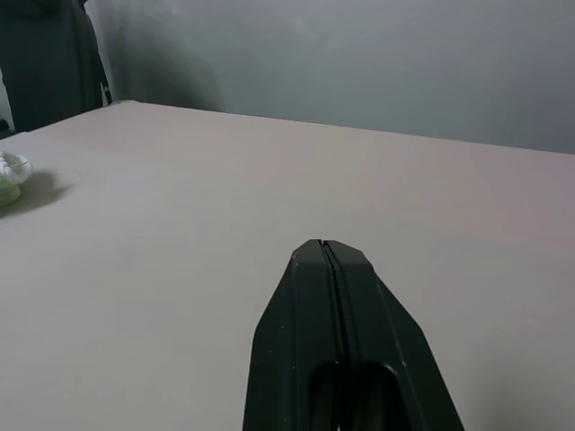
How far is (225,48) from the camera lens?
0.78 meters

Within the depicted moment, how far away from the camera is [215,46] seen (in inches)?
30.67

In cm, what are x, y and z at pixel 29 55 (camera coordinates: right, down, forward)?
(-56.4, -35.8, 78.2)

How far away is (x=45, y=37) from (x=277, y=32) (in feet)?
1.67

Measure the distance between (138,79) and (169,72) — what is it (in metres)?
0.09

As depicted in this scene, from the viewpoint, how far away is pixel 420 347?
0.204 ft

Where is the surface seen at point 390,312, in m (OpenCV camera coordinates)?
(0.020, 0.018, 0.067)

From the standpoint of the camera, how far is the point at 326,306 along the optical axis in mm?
66

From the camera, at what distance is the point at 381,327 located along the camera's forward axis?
63 mm

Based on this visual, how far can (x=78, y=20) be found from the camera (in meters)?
0.76

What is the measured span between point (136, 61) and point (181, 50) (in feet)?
0.41

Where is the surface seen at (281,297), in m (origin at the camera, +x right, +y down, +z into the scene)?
(0.000, 0.017, 0.072)

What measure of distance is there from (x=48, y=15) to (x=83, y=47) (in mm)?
86

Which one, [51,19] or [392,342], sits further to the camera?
[51,19]

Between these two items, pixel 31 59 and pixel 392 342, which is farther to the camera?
pixel 31 59

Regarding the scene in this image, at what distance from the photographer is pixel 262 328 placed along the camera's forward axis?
0.224 feet

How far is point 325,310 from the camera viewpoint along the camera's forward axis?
0.07 meters

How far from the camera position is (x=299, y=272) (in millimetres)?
74

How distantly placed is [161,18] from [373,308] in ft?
2.94

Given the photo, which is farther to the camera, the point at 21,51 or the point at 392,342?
the point at 21,51
